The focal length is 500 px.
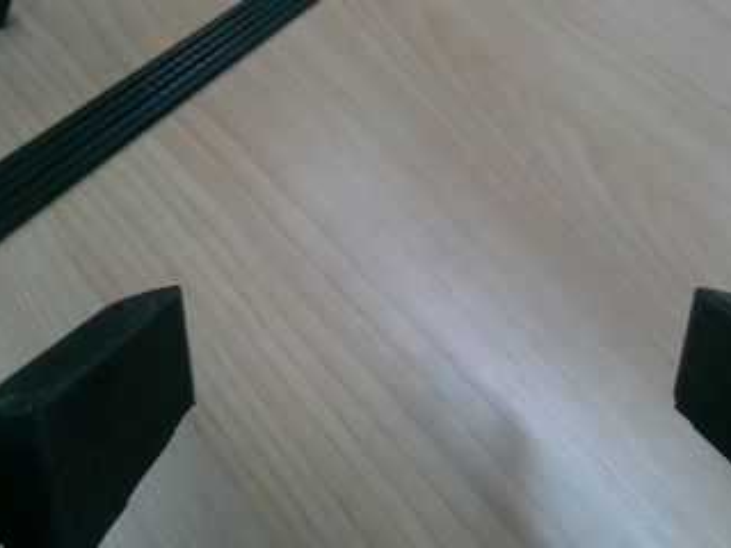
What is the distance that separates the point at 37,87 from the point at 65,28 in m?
0.036

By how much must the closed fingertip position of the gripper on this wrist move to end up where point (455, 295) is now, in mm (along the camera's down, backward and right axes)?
(1, -60, 18)

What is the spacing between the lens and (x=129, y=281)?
180 millimetres

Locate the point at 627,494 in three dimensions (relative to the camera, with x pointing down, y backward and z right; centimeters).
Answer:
(6.6, -14.4, 7.8)

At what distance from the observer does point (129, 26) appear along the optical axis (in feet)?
0.759

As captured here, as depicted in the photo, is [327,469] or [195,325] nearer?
[327,469]

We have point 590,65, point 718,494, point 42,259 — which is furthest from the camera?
point 590,65

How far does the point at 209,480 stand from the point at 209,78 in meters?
0.159

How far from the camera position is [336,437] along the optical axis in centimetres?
15.5

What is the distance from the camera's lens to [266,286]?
6.95 inches

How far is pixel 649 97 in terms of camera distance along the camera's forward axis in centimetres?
20.1

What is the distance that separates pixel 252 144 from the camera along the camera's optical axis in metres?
0.201

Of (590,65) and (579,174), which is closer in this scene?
(579,174)

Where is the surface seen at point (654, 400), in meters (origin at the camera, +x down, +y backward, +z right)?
(0.041, -0.154, 0.092)

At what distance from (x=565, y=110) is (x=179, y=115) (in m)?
0.159

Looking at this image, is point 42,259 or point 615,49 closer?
point 42,259

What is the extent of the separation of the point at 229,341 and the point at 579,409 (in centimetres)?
11.6

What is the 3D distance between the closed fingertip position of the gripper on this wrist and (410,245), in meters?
0.070

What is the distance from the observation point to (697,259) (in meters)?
0.172

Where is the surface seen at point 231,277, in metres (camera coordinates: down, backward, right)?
(0.001, -0.179, -0.047)

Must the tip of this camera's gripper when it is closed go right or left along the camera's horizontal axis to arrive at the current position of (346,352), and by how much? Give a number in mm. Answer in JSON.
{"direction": "left", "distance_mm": 20}

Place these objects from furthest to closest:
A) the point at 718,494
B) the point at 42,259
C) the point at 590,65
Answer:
the point at 590,65 → the point at 42,259 → the point at 718,494

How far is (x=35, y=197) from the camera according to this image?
19.3cm

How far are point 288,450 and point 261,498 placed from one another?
15 mm

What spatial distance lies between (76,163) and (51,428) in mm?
172

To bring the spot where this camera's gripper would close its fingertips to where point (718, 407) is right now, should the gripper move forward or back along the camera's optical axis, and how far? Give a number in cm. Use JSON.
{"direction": "back", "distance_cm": 3.2}

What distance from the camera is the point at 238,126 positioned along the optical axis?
0.672 feet
